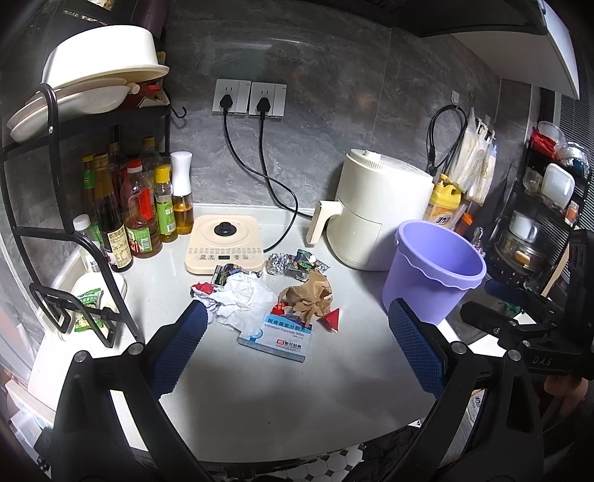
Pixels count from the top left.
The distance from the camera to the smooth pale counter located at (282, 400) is 25.4cm.
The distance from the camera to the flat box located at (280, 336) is 32.5cm.
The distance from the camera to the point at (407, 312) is 9.2cm.
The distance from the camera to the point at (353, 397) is 26.7cm.
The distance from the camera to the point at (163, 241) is 50.2cm.
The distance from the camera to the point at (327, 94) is 50.1cm.
